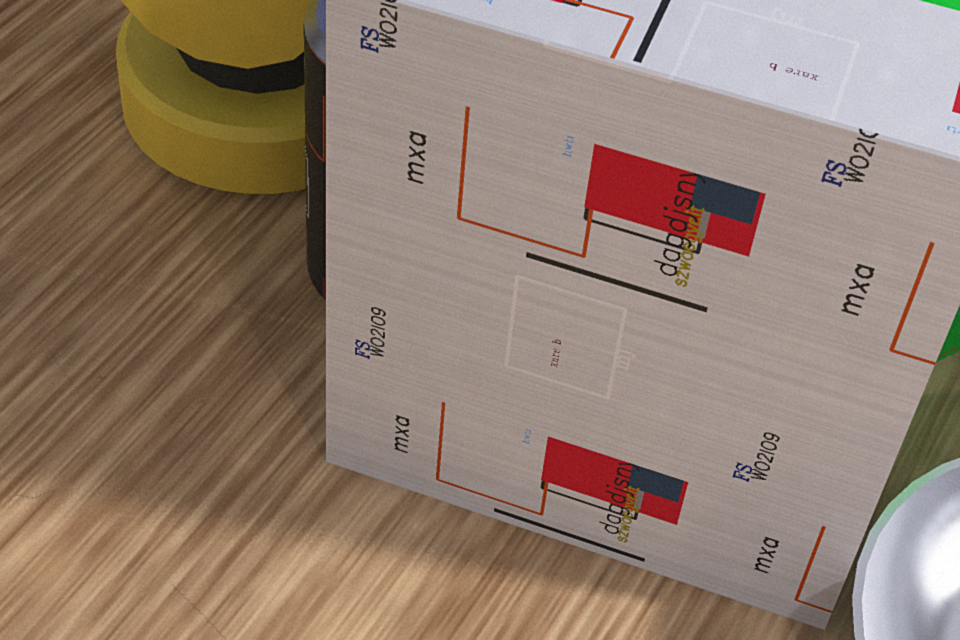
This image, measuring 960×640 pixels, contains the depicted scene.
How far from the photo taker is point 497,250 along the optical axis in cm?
47.8

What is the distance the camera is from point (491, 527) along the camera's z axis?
0.57 m

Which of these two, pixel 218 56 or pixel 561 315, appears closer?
pixel 561 315

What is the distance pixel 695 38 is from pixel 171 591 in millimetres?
251

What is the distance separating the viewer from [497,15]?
16.74 inches

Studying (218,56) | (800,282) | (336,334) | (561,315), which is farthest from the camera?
(218,56)

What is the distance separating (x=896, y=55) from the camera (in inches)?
16.75

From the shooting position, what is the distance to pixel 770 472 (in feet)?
1.66

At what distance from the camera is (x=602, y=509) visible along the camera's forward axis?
0.55 metres

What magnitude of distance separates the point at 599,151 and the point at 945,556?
0.21m

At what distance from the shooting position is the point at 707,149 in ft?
1.40

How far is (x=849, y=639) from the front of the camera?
0.55 m

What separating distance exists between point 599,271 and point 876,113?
94mm

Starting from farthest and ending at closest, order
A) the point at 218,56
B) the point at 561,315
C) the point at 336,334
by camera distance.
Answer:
the point at 218,56, the point at 336,334, the point at 561,315

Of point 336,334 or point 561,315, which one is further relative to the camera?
point 336,334

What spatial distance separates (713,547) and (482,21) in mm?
202

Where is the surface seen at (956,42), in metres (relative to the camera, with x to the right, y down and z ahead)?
(0.121, -0.070, 0.431)

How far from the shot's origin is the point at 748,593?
1.808 ft

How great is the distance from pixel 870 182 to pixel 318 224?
24.0cm

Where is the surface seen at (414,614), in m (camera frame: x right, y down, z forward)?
(-0.021, 0.095, 0.545)

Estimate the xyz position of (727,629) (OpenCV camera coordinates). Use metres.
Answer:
(0.080, 0.100, 0.549)
